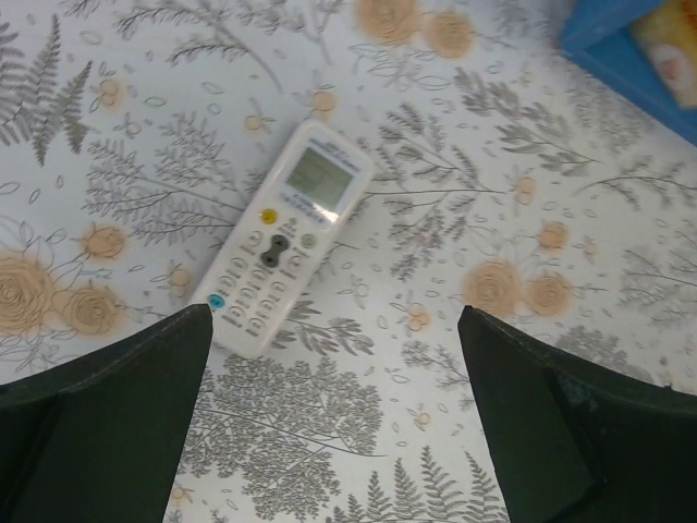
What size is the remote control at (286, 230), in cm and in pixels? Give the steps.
Actual size ≈ 13.1 cm
Edges: (215, 345), (344, 138)
Size in pixels = √((344 - 215)² + (345 - 138)²) = 244 px
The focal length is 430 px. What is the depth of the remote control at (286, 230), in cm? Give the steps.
Depth = focal length × actual size / size in pixels = 430 × 13.1 / 244 = 23.1 cm
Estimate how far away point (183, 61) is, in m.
0.234
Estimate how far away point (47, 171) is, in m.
0.228
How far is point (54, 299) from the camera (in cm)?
23.4
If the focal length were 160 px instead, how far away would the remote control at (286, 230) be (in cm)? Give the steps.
Depth = focal length × actual size / size in pixels = 160 × 13.1 / 244 = 8.6 cm
